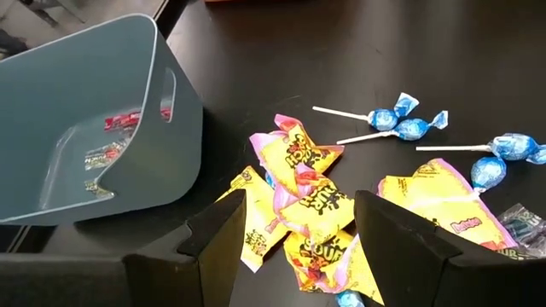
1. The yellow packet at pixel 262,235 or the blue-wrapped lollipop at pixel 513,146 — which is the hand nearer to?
the yellow packet
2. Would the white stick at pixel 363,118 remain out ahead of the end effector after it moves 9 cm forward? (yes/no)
yes
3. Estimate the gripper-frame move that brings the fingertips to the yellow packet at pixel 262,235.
left 2.2 cm, then down 9.7 cm, then forward 11.3 cm
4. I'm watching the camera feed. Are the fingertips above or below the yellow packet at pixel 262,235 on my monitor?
above
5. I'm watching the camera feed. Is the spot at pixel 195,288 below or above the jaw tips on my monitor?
below
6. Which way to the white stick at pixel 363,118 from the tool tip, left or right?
right
